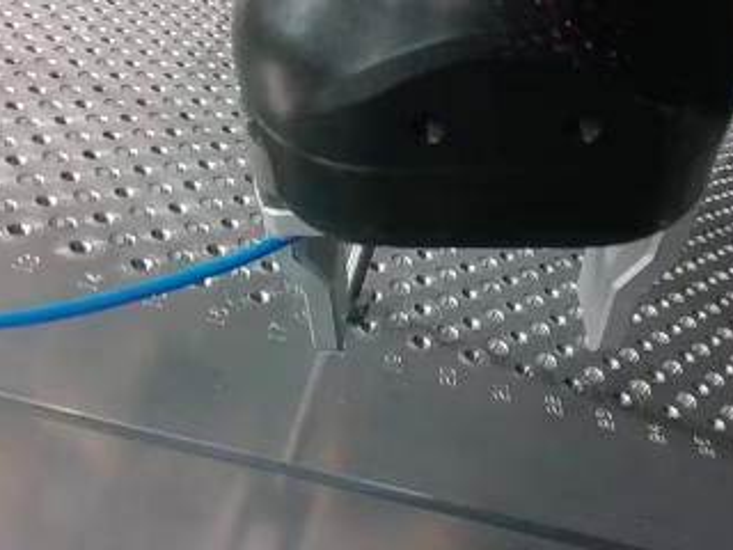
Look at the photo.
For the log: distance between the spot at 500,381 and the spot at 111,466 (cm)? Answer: 13.1
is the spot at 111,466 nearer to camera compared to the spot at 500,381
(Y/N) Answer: Y
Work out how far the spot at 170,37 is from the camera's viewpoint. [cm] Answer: 41.5
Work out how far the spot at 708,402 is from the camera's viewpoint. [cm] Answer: 27.1
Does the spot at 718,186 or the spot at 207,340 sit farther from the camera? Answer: spot at 718,186
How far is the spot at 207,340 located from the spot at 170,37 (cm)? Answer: 25.7
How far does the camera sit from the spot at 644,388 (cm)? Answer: 26.7
